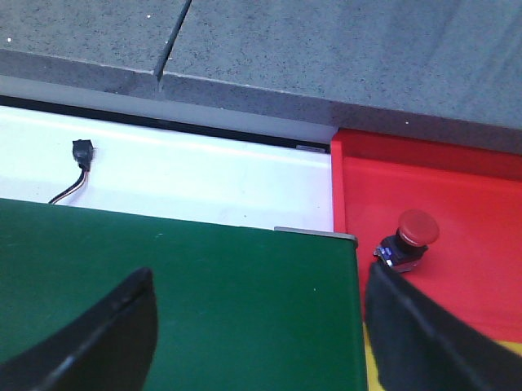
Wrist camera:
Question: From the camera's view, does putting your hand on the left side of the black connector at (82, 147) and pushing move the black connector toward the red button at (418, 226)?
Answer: yes

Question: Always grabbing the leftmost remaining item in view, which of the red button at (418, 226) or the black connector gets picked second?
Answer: the red button

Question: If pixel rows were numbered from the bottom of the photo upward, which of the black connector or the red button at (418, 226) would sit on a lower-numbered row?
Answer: the red button

